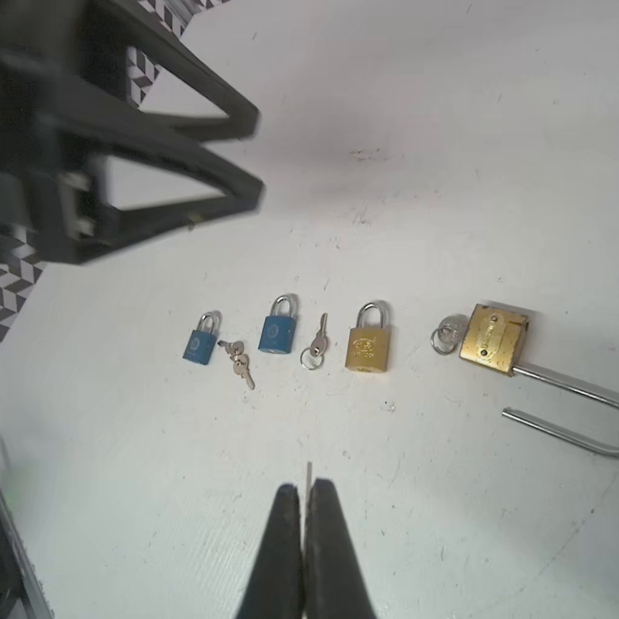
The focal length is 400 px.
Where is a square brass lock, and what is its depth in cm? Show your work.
Pixel: (494, 339)
Opposite edges: (485, 366), (503, 309)
Apparent span = √((503 − 485)² + (366 − 309)²) = 60 px
Real span ≈ 3.0 cm
Depth = focal length × real span / apparent span = 400 × 3.0 / 60 = 20.0 cm
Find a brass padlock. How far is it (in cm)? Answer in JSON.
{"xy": [366, 339], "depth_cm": 24.8}
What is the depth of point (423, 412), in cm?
22.1
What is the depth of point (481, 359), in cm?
20.5
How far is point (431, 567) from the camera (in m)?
0.19
